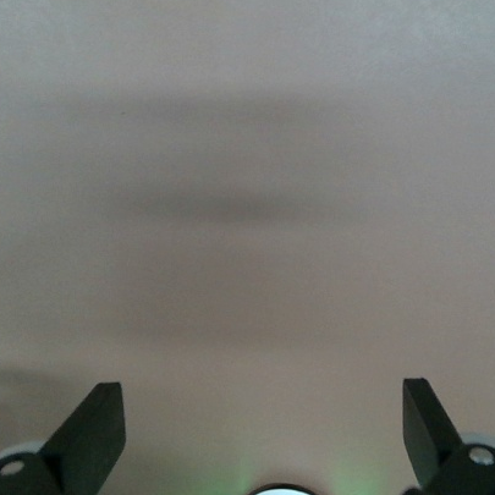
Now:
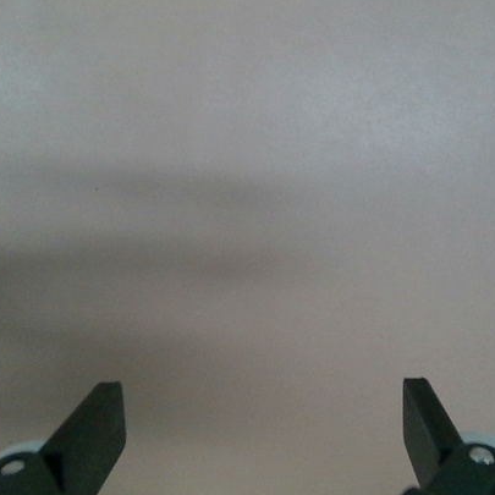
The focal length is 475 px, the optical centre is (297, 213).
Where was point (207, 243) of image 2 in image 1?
[245, 165]
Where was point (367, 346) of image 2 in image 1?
[426, 267]
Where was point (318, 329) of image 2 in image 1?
[372, 251]
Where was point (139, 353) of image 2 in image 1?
[187, 284]
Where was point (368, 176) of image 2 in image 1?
[423, 76]
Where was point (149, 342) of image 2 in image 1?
[195, 272]
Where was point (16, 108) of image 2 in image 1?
[26, 29]
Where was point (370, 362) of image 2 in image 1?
[431, 283]
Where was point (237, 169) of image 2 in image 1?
[272, 79]
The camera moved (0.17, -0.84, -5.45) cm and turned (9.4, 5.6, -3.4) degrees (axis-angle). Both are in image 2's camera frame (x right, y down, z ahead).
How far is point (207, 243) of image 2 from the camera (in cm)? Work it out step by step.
Same point in image 1: (245, 165)
Lens distortion: small
Corrected for the turn = (245, 165) rotated by (-9.4, -5.6, 3.4) degrees = (198, 239)
Disparity in x = 198 − 207 = -9 px, too small to triangulate
Estimated depth ≈ 57.4 cm
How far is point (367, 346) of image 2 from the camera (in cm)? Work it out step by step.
Same point in image 1: (426, 267)
Lens distortion: small
Corrected for the turn = (426, 267) rotated by (-9.4, -5.6, 3.4) degrees = (375, 353)
Disparity in x = 375 − 367 = 8 px, too small to triangulate
Estimated depth ≈ 59.2 cm
